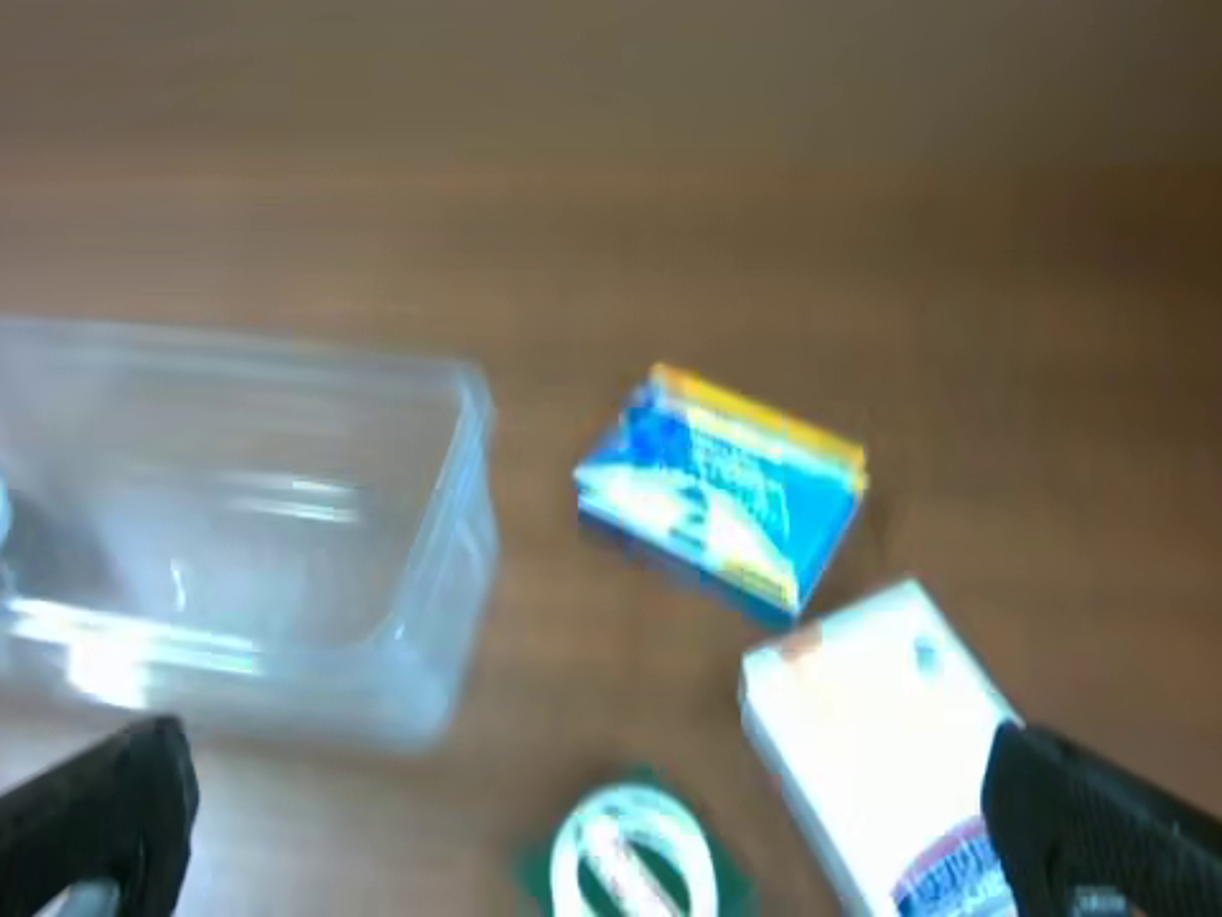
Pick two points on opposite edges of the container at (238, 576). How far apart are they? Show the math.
Actual size ≈ 16.6 cm
Edge pixels: (119, 707), (164, 330)
Apparent size = √((164 − 119)² + (707 − 330)²) = 380 px
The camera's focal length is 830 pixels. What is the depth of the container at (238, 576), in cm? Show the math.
Depth = focal length × actual size / apparent size = 830 × 16.6 / 380 = 36.3 cm
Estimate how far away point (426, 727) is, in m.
0.336
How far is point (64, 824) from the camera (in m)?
0.071
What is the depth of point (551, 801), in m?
0.321
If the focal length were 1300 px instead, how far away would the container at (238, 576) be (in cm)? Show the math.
Depth = focal length × actual size / apparent size = 1300 × 16.6 / 380 = 56.8 cm
